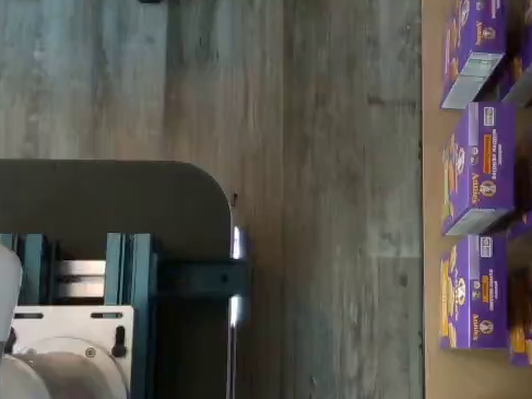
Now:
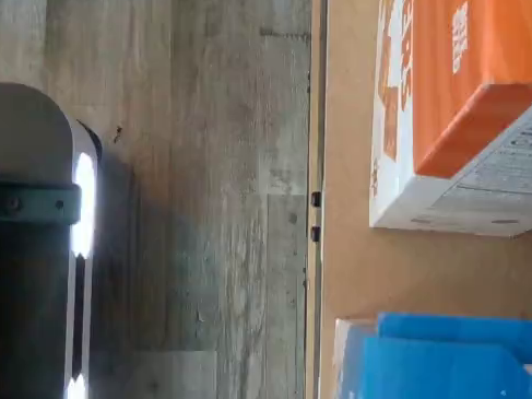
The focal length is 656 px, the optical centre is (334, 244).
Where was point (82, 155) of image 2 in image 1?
[235, 230]
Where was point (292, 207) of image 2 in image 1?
[401, 269]
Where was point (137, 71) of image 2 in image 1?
[251, 141]
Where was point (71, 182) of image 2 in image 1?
[230, 256]
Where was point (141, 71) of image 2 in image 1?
[255, 141]
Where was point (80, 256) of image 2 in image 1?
[233, 327]
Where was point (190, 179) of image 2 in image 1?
[302, 244]
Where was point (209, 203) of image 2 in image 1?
[321, 267]
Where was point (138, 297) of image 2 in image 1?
[253, 361]
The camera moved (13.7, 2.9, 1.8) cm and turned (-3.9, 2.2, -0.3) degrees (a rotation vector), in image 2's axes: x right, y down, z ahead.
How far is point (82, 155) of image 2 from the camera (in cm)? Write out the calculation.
In image 1: (235, 230)
Lens distortion: small
With the camera's turn undone = (235, 230) rotated by (3.9, -2.2, 0.3) degrees = (209, 184)
Parallax in x = 209 - 82 = 127 px
Pixels from centre = 209 - 334 = -125 px
Depth = (focal length × move right - pixels from centre × move ahead) / parallax = (656 × 13.7 - (-125) × 1.8) / 127 = (8987.2 - (-225)) / 127 = 9212.2 / 127 = 72.5 cm
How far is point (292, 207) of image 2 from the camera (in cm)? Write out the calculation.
In image 1: (401, 269)
Lens distortion: small
With the camera's turn undone = (401, 269) rotated by (3.9, -2.2, 0.3) degrees = (376, 225)
Parallax in x = 376 - 292 = 84 px
Pixels from centre = 376 - 334 = 42 px
Depth = (focal length × move right - pixels from centre × move ahead) / parallax = (656 × 13.7 - 42 × 1.8) / 84 = (8987.2 - 75.6) / 84 = 8911.6 / 84 = 106.1 cm
